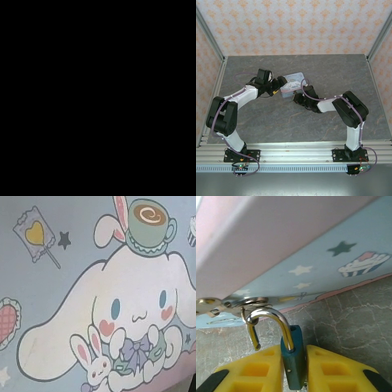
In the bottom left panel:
- When you look at this photo, can you tell me which of the two, the tin at column 32, row 232 or the surface at column 93, row 388, is positioned farther away from the camera that took it?
- the surface at column 93, row 388
- Of the surface at column 3, row 234 and the surface at column 98, row 302, which sits deeper in the scene?
- the surface at column 98, row 302
- The tin at column 32, row 232 and the surface at column 139, row 372: distance?
- about 86mm
- I'd like the distance from the camera to the surface at column 5, row 251.
- about 107mm
- How much distance separates the camera from the surface at column 139, row 372?
- about 172mm
- Distance of the surface at column 144, row 365 from the lens?
- about 175mm
- the depth at the surface at column 27, row 329?
- about 118mm
